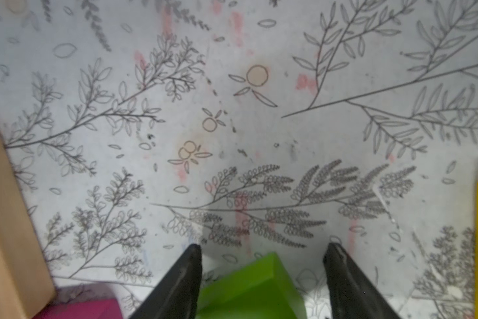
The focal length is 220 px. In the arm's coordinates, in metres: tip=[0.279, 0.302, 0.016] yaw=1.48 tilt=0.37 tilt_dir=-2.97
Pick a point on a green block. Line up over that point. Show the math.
Green block: at (252, 291)
Where the gripper would land: (265, 256)
Gap right in the image ≈ -0.003 m
Gap up in the image ≈ -0.007 m
Image right, in the arm's axes = (cos(yaw), sin(yaw)) = (cos(1.48), sin(1.48)) = (0.091, 0.996)
Image up, in the arm's axes = (-sin(yaw), cos(yaw)) = (-0.996, 0.091)
Move = gap right * image right + gap up * image up = -0.003 * (0.091, 0.996) + (-0.007) * (-0.996, 0.091) = (0.007, -0.004) m
Goal = tip + move = (0.279, 0.302) + (0.007, -0.004) = (0.286, 0.298) m
Length of the move = sqrt(0.007^2 + (-0.004)^2) = 0.008 m
Already lined up (within 0.02 m)? 0.008 < 0.02, so yes
